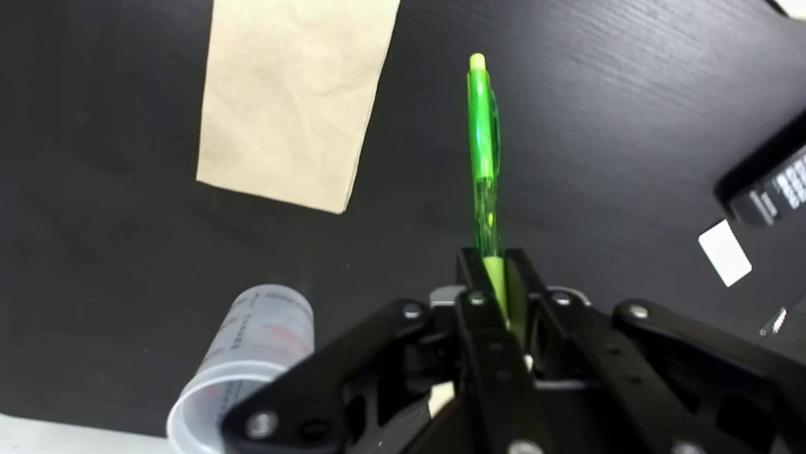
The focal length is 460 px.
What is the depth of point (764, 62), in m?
0.337
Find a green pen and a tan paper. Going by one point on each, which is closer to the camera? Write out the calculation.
Green pen: at (482, 109), depth ≈ 18.2 cm
Tan paper: at (298, 49), depth ≈ 29.3 cm
Comparison: 18.2 < 29.3
Closer: green pen
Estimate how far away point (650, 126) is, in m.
0.349
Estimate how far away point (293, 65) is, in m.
0.297
